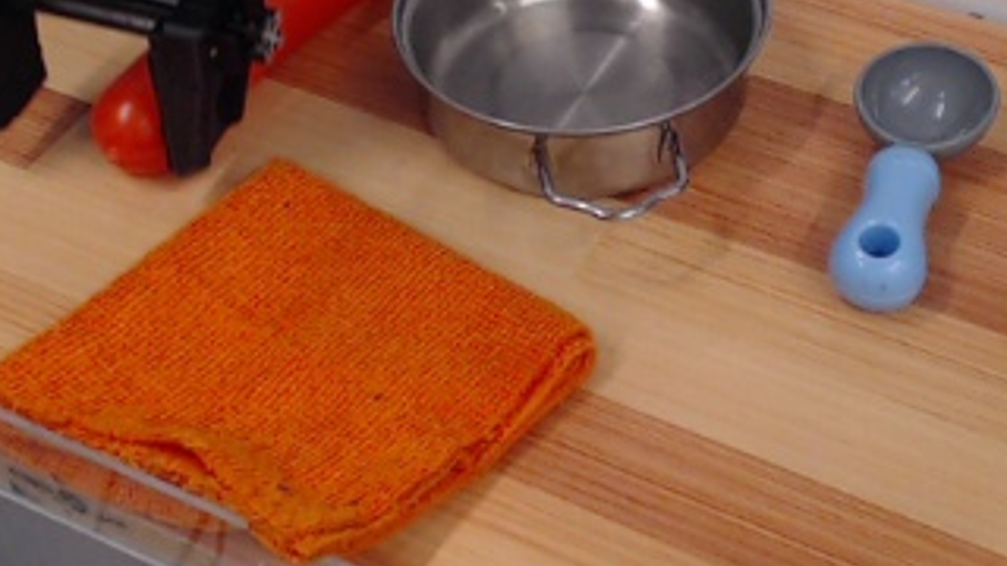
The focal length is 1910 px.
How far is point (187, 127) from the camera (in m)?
0.477
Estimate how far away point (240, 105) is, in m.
0.500
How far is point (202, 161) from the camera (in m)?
0.488
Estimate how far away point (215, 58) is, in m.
0.465
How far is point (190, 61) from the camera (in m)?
0.460
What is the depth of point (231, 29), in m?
0.462
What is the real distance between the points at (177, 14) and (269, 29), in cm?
2.2
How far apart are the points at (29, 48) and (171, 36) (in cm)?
7.4
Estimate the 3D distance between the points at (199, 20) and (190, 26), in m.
0.003
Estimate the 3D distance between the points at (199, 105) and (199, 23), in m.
0.023
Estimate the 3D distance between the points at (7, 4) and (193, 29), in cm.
5.7
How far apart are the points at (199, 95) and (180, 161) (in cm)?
2.8
